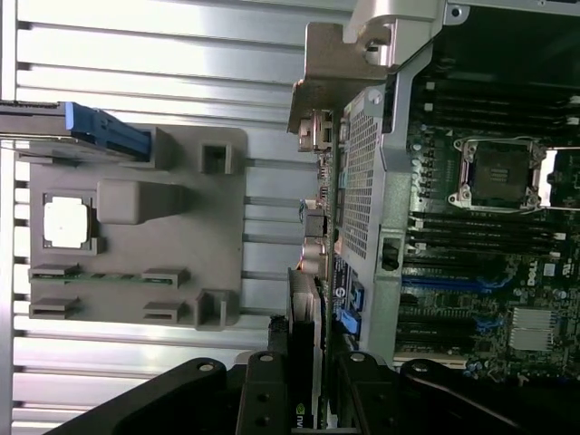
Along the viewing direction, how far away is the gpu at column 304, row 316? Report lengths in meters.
0.136 meters.
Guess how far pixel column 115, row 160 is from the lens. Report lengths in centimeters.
32.6 centimeters.
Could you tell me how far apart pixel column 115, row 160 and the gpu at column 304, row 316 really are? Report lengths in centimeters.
26.8 centimeters.
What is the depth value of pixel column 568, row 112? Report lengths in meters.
0.355 meters.
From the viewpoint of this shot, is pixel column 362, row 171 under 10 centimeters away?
No.
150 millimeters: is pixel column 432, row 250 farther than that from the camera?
Yes.
